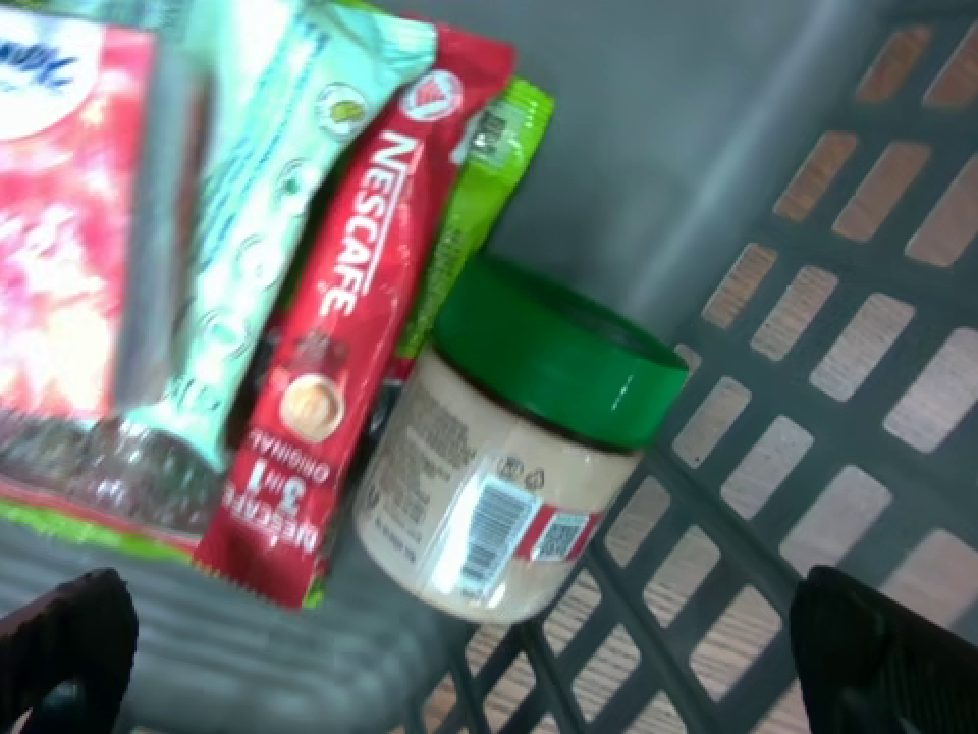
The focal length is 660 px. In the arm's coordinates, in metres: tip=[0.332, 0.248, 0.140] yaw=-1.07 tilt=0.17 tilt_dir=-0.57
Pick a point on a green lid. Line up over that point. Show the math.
Green lid: pixel (530, 337)
Spot straight below the gripper: (416, 379)
Gap right in the picture ~ 0.026 m
Gap up in the picture ~ 0.016 m
Picture right, in the arm's axes = (cos(yaw), sin(yaw)) = (cos(-1.07), sin(-1.07)) = (0.480, -0.877)
Picture up, in the arm's axes = (-sin(yaw), cos(yaw)) = (0.877, 0.480)
Move = gap right * picture right + gap up * picture up = 0.026 * (0.480, -0.877) + 0.016 * (0.877, 0.480) = (0.027, -0.015) m
Target = tip + move = (0.332, 0.248) + (0.027, -0.015) = (0.359, 0.233) m
Distance to move = sqrt(0.027**2 + (-0.015)**2) = 0.031 m
Lined up before the move (within 0.02 m)? 0.031 >= 0.02, so no
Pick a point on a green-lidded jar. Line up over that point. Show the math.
Green-lidded jar: pixel (542, 388)
Spot straight below the gripper: (416, 379)
Gap right in the picture ~ 0.028 m
Gap up in the picture ~ 0.005 m
Picture right, in the arm's axes = (cos(yaw), sin(yaw)) = (cos(-1.07), sin(-1.07)) = (0.480, -0.877)
Picture up, in the arm's axes = (-sin(yaw), cos(yaw)) = (0.877, 0.480)
Move = gap right * picture right + gap up * picture up = 0.028 * (0.480, -0.877) + 0.005 * (0.877, 0.480) = (0.018, -0.022) m
Target = tip + move = (0.332, 0.248) + (0.018, -0.022) = (0.350, 0.226) m
Distance to move = sqrt(0.018**2 + (-0.022)**2) = 0.028 m
Lined up before the move (within 0.02 m)? 0.028 >= 0.02, so no
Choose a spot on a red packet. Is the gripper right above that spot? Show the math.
Red packet: pixel (263, 543)
Spot straight below the gripper: (416, 379)
Gap right in the picture ~ -0.043 m
Gap up in the picture ~ -0.044 m
Picture right, in the arm's axes = (cos(yaw), sin(yaw)) = (cos(-1.07), sin(-1.07)) = (0.480, -0.877)
Picture up, in the arm's axes = (-sin(yaw), cos(yaw)) = (0.877, 0.480)
Move = gap right * picture right + gap up * picture up = -0.043 * (0.480, -0.877) + (-0.044) * (0.877, 0.480) = (-0.059, 0.017) m
Target = tip + move = (0.332, 0.248) + (-0.059, 0.017) = (0.273, 0.265) m
Distance to move = sqrt((-0.059)**2 + 0.017**2) = 0.061 m
Lined up (within 0.02 m)? 0.061 >= 0.02, so no
